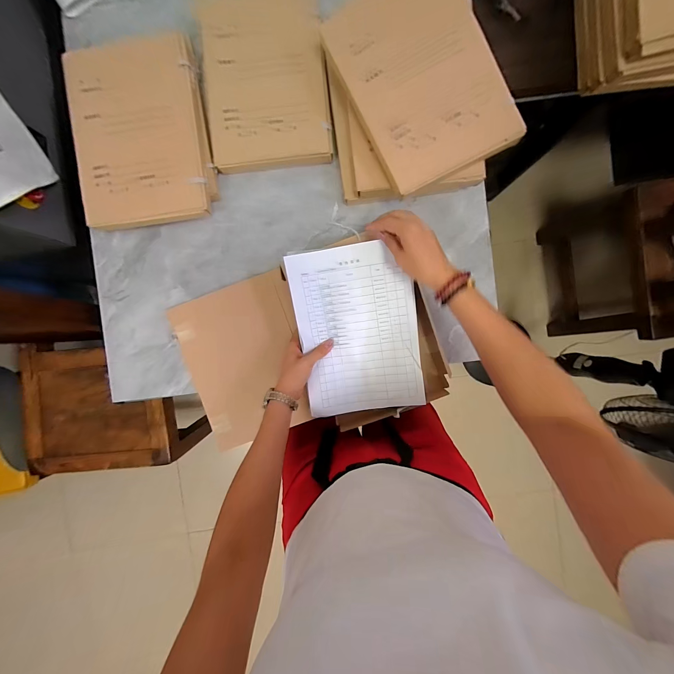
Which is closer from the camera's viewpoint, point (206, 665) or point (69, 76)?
point (206, 665)

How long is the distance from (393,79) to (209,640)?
0.756 m

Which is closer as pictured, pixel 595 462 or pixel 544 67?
pixel 595 462

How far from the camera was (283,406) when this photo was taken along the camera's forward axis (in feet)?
1.543

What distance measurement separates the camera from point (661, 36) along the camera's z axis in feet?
1.563

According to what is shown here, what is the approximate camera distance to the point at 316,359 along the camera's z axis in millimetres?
520

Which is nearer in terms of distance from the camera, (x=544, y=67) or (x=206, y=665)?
(x=206, y=665)

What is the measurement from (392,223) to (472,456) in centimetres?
58.1

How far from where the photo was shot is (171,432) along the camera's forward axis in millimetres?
971

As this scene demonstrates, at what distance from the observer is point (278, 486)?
428 millimetres

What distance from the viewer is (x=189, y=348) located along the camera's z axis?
58.9 cm

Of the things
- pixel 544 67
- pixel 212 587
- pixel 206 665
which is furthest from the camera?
pixel 544 67

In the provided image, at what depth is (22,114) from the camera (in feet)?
1.794

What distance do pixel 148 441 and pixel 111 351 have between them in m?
0.478

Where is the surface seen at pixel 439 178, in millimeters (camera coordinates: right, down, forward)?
(177, -273, 496)

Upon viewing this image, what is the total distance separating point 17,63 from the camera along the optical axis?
0.546 metres

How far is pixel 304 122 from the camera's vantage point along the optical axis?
542mm

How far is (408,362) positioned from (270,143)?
1.592 ft

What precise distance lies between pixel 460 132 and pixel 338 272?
0.300 meters

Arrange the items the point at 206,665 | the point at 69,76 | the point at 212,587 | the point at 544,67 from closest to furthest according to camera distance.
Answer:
the point at 206,665 → the point at 212,587 → the point at 69,76 → the point at 544,67

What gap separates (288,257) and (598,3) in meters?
0.744

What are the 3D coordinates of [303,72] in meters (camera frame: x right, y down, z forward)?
(-0.063, -0.491, 0.536)

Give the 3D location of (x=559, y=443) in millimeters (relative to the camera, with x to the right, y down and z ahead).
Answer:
(229, 109, 297)
